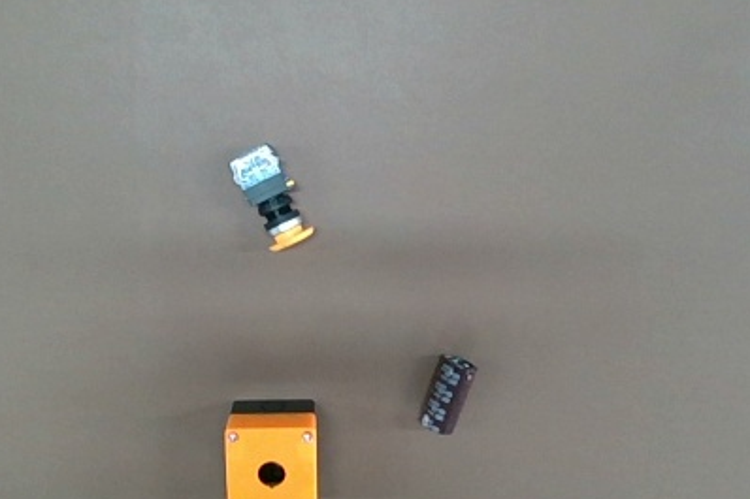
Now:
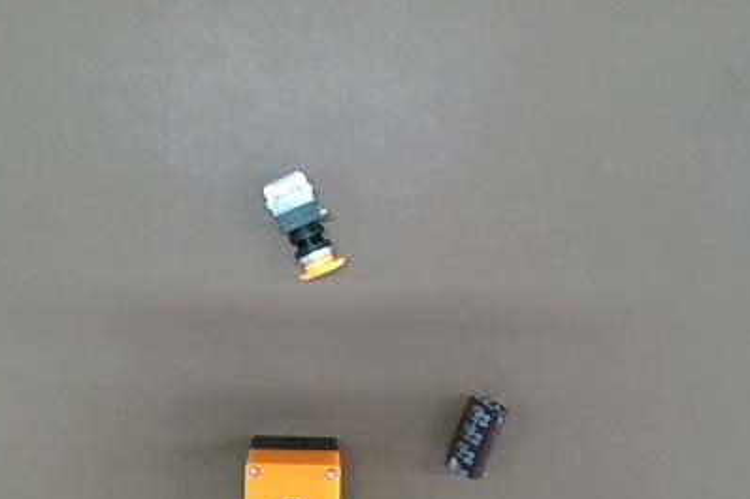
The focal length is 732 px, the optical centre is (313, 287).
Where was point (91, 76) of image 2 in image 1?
[55, 56]
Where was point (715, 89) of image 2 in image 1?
[674, 46]
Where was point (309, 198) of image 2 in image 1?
[276, 170]
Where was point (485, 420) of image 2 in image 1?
[454, 379]
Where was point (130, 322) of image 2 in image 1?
[109, 297]
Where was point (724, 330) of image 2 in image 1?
[686, 283]
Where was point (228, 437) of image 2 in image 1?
[210, 402]
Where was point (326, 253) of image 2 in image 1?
[295, 223]
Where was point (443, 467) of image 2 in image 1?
[417, 424]
